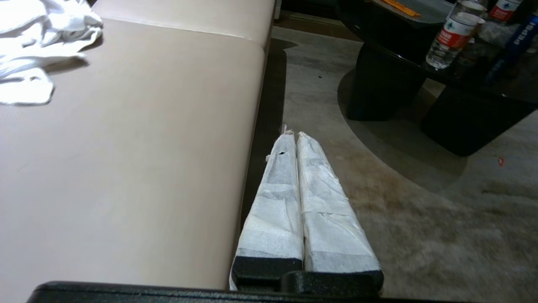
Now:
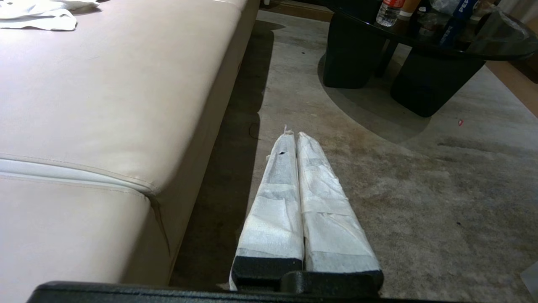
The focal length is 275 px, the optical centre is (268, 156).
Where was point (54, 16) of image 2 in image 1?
[22, 78]
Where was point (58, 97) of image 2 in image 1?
[13, 242]
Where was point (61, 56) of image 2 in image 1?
[26, 152]
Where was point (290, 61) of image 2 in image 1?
[306, 87]
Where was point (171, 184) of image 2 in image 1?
out of view
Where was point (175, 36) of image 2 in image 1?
[187, 102]
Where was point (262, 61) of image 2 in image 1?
[276, 88]
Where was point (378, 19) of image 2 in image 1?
[428, 58]
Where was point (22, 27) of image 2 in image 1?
out of view
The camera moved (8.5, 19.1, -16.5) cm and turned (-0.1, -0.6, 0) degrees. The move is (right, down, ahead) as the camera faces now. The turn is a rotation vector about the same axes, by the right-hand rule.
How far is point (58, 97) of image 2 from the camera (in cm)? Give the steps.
Same point in image 1: (13, 242)
Lens distortion: small
Without the rotation = (13, 242) rotated by (0.1, 0.6, 0) degrees = (18, 241)
Parallax in y = 241 - 97 = 144 px
Pixels from centre = 241 - 156 = 85 px
Depth = (focal length * move down - pixels from centre * move ahead) / parallax = (275 * 19.1 - 85 * (-16.5)) / 144 = (5252.5 - (-1402.5)) / 144 = 6655 / 144 = 46.2 cm
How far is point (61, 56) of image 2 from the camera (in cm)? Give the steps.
Same point in image 1: (26, 152)
Lens distortion: small
Without the rotation = (26, 152) rotated by (0.1, 0.6, 0) degrees = (31, 152)
Parallax in y = 152 - 56 = 96 px
Pixels from centre = 152 - 156 = -4 px
Depth = (focal length * move down - pixels from centre * move ahead) / parallax = (275 * 19.1 - (-4) * (-16.5)) / 96 = (5252.5 - 66) / 96 = 5186.5 / 96 = 54.0 cm
